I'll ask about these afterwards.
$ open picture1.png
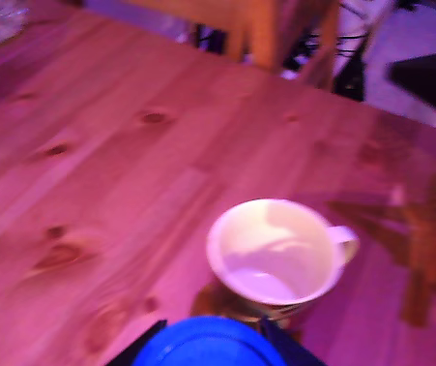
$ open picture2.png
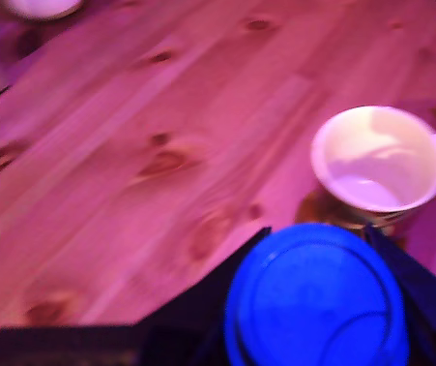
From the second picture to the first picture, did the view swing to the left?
no
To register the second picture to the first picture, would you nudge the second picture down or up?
down
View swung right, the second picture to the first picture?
yes
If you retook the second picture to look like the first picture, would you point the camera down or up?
up
